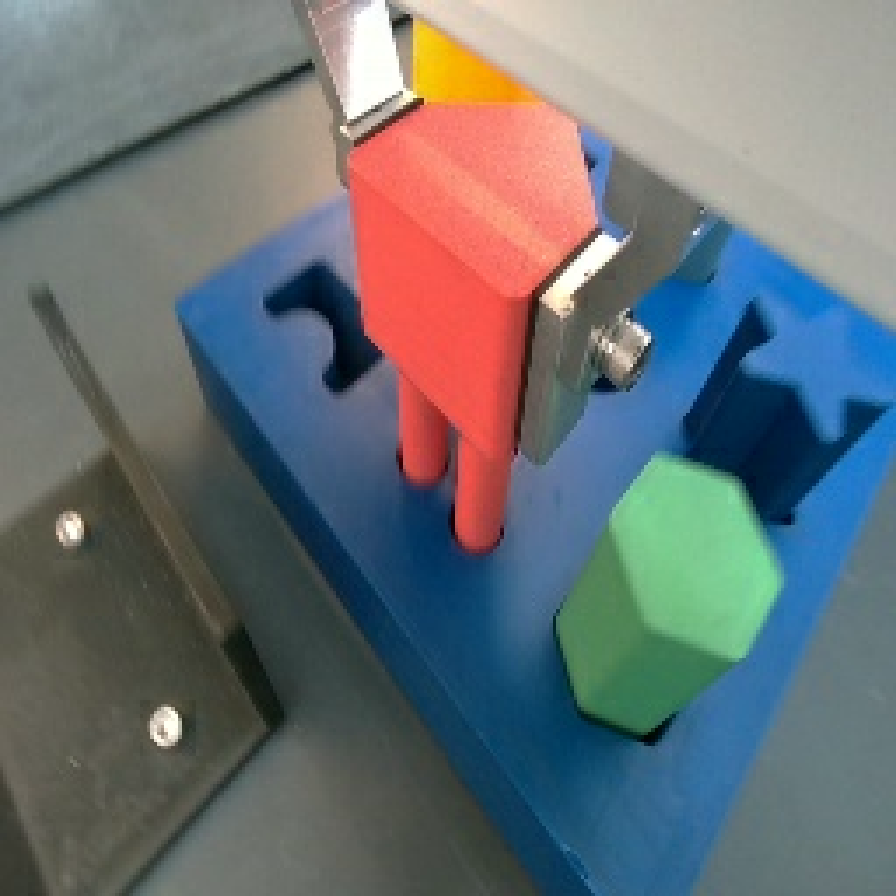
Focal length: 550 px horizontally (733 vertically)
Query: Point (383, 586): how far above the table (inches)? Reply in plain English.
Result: Relative to the table, the height of point (383, 586) is 1.9 in.
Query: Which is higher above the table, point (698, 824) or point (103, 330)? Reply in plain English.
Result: Of point (698, 824) and point (103, 330), point (698, 824) is higher.
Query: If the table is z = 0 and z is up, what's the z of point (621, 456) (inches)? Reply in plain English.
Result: Measured up from the table, point (621, 456) is at 1.9 in.
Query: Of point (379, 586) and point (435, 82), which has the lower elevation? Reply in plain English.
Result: Of point (379, 586) and point (435, 82), point (379, 586) is lower.
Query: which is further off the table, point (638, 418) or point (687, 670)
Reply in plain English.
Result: Of point (638, 418) and point (687, 670), point (687, 670) is higher.
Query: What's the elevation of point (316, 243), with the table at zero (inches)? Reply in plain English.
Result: Point (316, 243) is 1.9 in above the table.
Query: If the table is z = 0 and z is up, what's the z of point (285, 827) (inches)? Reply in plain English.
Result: Point (285, 827) is 0.0 in above the table.
